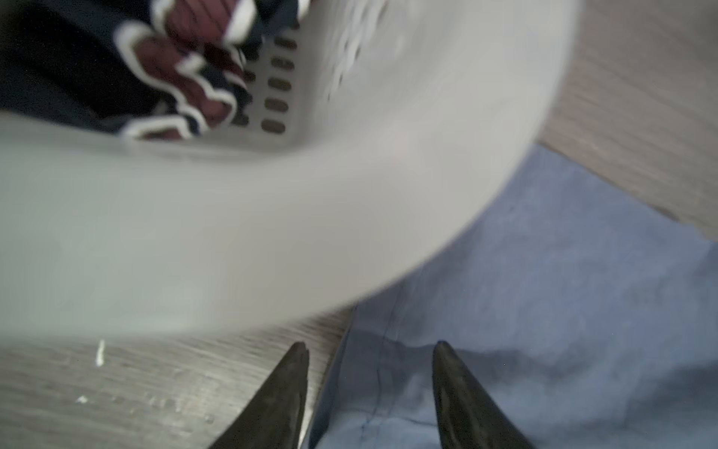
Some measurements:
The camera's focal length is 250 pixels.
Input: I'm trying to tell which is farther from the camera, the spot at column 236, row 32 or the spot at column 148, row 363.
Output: the spot at column 148, row 363
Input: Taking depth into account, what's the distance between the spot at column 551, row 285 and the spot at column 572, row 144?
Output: 0.082 meters
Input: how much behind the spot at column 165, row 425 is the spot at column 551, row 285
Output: 0.035 meters
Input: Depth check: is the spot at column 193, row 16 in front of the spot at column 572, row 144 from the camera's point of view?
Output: yes
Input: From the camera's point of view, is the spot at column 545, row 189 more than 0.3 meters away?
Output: no
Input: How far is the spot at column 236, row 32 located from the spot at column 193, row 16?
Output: 0.010 meters
